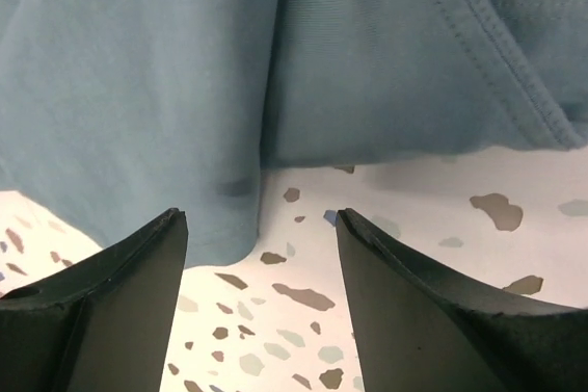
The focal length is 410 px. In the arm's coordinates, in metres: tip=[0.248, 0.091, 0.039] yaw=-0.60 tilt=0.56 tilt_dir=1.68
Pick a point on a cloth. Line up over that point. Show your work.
Cloth: pixel (127, 61)
Where the gripper would land: (286, 181)
Gap right in the picture ~ -0.064 m
Gap up in the picture ~ 0.049 m
Picture right, in the arm's axes = (cos(yaw), sin(yaw)) = (cos(-0.60), sin(-0.60)) = (0.825, -0.565)
Picture up, in the arm's axes = (-sin(yaw), cos(yaw)) = (0.565, 0.825)
Move = gap right * picture right + gap up * picture up = -0.064 * (0.825, -0.565) + 0.049 * (0.565, 0.825) = (-0.025, 0.077) m
New position = tip + move = (0.248, 0.091) + (-0.025, 0.077) = (0.223, 0.168) m
Distance to move = sqrt((-0.025)**2 + 0.077**2) = 0.081 m
Lined up to begin with (within 0.02 m)? 0.081 >= 0.02, so no
